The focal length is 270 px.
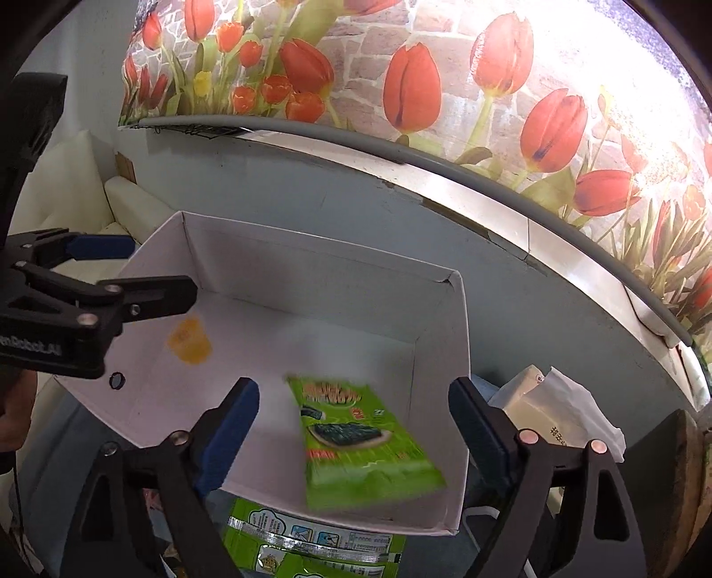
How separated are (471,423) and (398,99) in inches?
11.15

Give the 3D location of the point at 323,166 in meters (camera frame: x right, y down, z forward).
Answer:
(-0.038, -0.191, 0.338)

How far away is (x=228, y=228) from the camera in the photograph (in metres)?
0.236

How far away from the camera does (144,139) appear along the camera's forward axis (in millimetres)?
514

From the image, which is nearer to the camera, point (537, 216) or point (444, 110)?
point (444, 110)

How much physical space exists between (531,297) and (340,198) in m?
0.284

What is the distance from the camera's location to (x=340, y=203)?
0.361m

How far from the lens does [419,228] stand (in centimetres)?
32.4

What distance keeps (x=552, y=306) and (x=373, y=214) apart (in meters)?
0.263

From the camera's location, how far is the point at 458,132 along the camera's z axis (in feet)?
0.703

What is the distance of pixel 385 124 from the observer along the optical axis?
0.792 feet

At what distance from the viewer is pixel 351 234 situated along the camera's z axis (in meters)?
0.384

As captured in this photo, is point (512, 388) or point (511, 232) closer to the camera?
point (512, 388)

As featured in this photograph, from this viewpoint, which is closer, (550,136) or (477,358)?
(550,136)

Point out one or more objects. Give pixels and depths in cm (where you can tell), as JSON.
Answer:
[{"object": "plastic wrap", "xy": [552, 414], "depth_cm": 16.7}, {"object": "green seaweed snack packet", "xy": [361, 445]}]

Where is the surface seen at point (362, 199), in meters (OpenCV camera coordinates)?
(0.014, -0.142, 0.341)

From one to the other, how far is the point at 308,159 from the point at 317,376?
0.288 metres

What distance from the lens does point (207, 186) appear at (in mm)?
493
